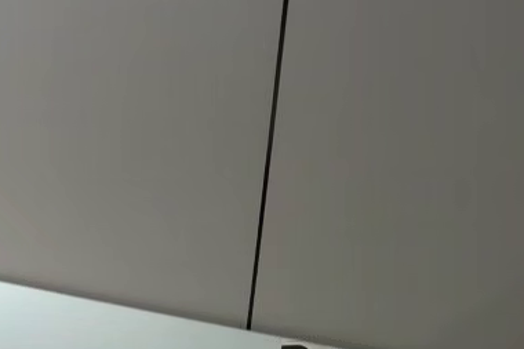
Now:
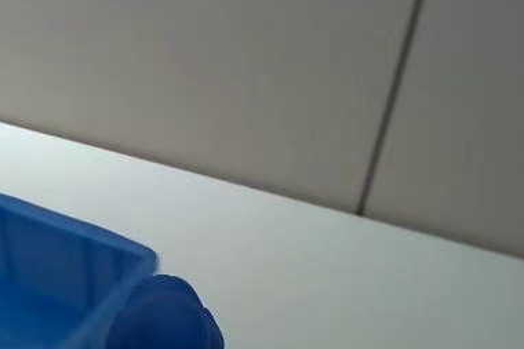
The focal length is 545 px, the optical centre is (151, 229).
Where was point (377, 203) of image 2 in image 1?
[260, 318]
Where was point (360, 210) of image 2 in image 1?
[248, 325]
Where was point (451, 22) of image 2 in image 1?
[295, 168]
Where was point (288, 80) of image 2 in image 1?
[172, 217]
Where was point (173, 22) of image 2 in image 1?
[66, 172]
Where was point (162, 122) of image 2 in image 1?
[64, 257]
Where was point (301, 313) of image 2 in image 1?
out of view
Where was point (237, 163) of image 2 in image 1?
[136, 290]
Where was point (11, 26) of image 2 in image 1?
out of view
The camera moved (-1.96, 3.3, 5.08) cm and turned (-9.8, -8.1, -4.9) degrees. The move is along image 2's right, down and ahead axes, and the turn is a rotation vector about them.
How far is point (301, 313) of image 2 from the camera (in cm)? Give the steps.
Same point in image 1: out of view, so can't triangulate
Depth by eye ≈ 39.9 cm
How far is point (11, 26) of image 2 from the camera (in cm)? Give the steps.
Same point in image 1: out of view, so can't triangulate
Depth by eye ≈ 59.2 cm
